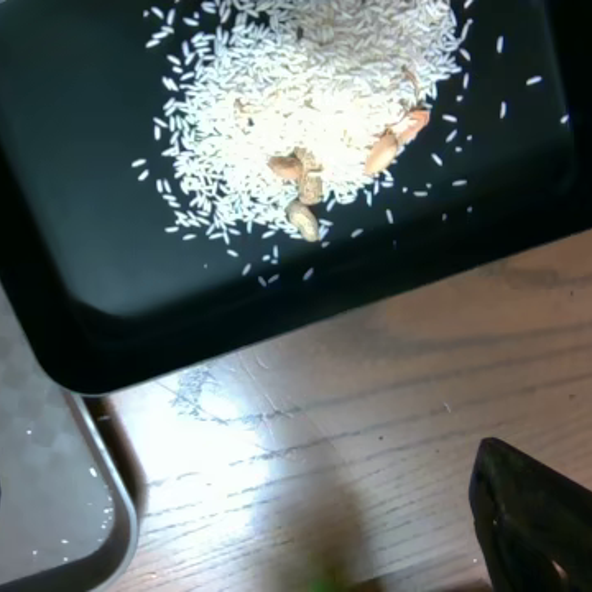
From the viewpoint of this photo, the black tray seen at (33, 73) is 23.9 cm away.
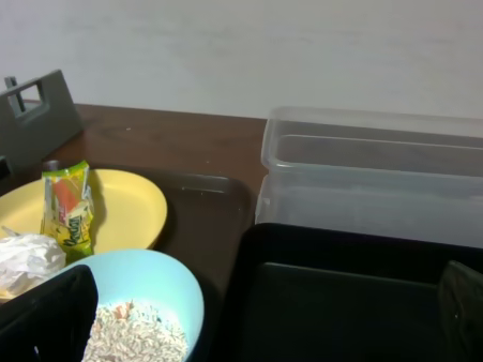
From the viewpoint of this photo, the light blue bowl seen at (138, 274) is 27.3 cm away.
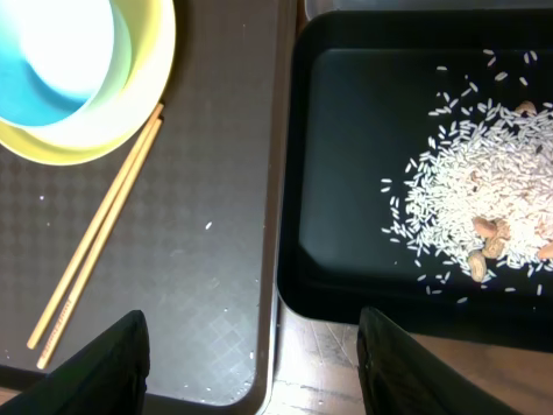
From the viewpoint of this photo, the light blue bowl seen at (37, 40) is 29.6 cm away.
